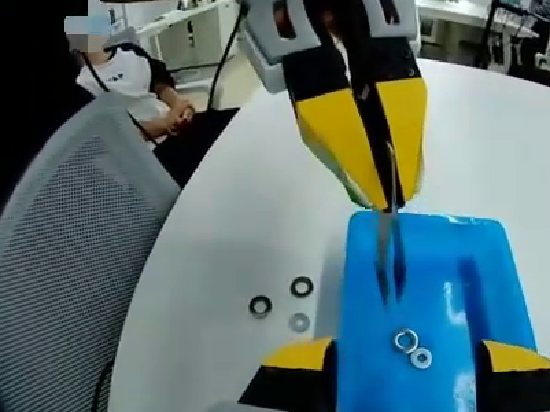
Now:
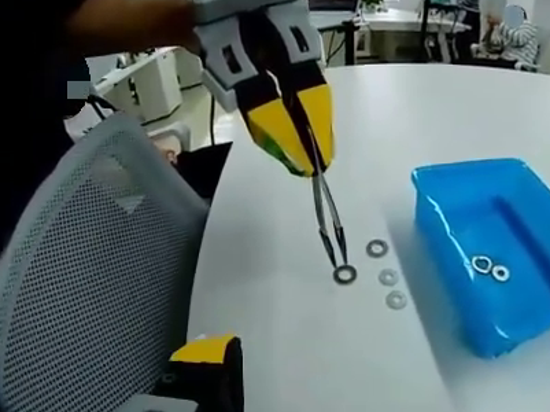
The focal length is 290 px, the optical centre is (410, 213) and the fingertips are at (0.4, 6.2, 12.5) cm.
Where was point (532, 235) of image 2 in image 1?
[486, 319]
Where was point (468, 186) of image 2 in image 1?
[436, 240]
